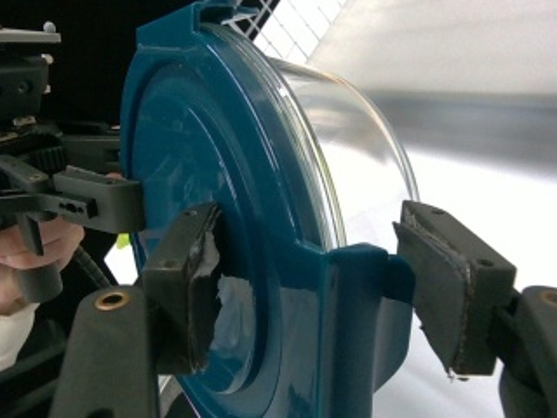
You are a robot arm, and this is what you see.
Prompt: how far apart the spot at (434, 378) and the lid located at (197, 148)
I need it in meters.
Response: 0.181

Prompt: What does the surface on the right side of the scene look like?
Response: A smooth, shiny whitish-grey surface

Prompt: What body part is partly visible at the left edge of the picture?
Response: Hand

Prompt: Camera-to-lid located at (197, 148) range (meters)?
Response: 0.107

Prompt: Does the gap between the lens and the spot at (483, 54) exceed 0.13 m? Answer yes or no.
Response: Yes.

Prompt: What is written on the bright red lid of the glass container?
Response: The lid is not red; it is teal blue, and no writing can be seen on it.

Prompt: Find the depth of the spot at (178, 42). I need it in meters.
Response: 0.105

